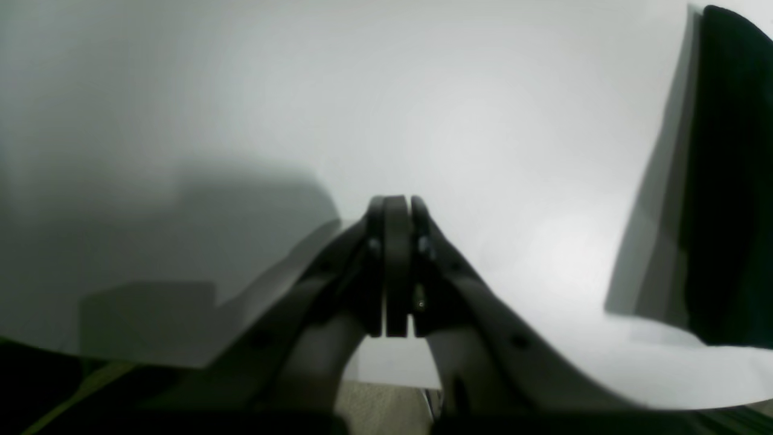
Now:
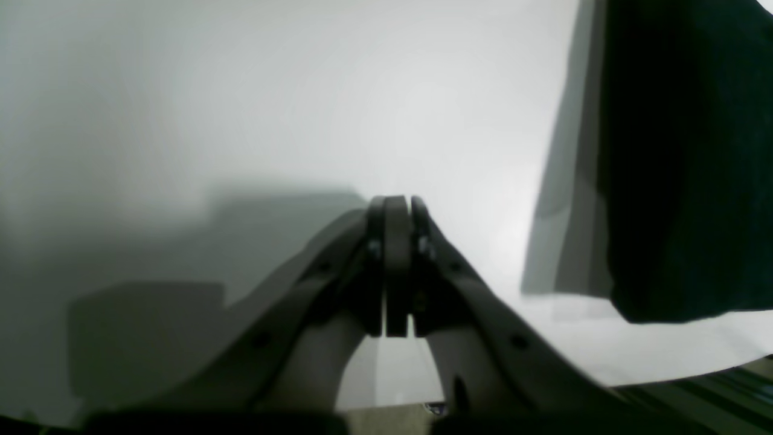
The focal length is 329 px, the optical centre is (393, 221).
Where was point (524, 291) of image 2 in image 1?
[605, 313]
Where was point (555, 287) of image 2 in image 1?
[635, 311]
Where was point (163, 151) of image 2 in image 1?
[332, 158]
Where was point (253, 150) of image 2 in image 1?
[399, 165]
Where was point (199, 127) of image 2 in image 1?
[361, 142]
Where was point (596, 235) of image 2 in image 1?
[676, 269]
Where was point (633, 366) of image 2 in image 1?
[701, 394]
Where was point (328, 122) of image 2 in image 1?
[461, 148]
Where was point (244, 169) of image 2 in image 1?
[390, 179]
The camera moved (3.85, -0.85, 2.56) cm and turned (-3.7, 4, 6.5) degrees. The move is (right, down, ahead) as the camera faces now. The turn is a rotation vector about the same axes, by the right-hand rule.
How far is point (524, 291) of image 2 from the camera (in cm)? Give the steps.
Match in image 1: (605, 313)
Lens distortion: small
With the camera's turn undone = (605, 313) rotated by (3.7, -4, -6.5) degrees = (579, 265)
Shift in x = 579 − 524 = 55 px
Pixels from centre = 579 − 393 = 186 px
Depth = (focal length × move right − pixels from centre × move ahead) ÷ shift = (329 × 3.85 − 186 × 2.56) ÷ 55 = (1266.65 − 476.16) ÷ 55 = 790.49 ÷ 55 = 14.4 cm
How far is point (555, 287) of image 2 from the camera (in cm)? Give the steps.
Match in image 1: (635, 311)
Lens distortion: small
With the camera's turn undone = (635, 311) rotated by (3.7, -4, -6.5) degrees = (605, 260)
Shift in x = 605 − 555 = 50 px
Pixels from centre = 605 − 393 = 212 px
Depth = (focal length × move right − pixels from centre × move ahead) ÷ shift = (329 × 3.85 − 212 × 2.56) ÷ 50 = (1266.65 − 542.72) ÷ 50 = 723.93 ÷ 50 = 14.5 cm
